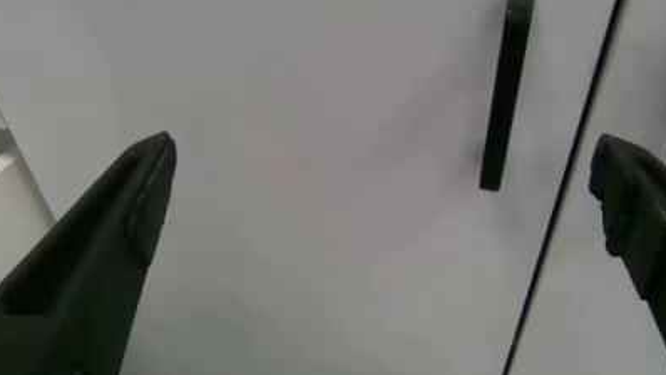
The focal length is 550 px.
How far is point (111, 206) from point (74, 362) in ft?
0.095

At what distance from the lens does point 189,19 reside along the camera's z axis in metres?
0.290

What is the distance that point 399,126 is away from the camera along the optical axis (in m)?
0.291

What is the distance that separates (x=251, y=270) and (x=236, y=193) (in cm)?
8.1

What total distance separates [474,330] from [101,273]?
34.8cm

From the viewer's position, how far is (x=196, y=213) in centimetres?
40.1

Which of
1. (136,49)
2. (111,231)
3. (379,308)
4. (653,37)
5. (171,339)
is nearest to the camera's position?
(111,231)

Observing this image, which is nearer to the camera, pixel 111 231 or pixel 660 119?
pixel 111 231

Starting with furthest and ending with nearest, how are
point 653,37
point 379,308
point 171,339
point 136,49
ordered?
point 171,339
point 379,308
point 136,49
point 653,37

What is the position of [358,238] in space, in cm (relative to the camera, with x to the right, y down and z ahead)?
(1.7, 3.4, 36.2)

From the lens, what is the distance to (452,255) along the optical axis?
13.61 inches

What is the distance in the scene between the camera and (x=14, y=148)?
0.450 meters

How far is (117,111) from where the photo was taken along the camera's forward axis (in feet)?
1.172

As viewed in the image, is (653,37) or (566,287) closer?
(653,37)

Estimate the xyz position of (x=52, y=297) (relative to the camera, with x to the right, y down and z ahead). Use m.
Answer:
(-0.041, 0.016, 0.082)

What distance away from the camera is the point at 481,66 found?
10.00 inches

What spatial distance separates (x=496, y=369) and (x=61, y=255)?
0.393 m

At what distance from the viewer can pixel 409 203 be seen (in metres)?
0.327

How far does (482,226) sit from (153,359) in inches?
16.77

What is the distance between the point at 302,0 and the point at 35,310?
0.212 m

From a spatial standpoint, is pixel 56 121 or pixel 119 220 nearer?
pixel 119 220

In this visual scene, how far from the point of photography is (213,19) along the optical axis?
285mm

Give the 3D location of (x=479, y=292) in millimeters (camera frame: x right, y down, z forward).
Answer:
(97, 70, 363)
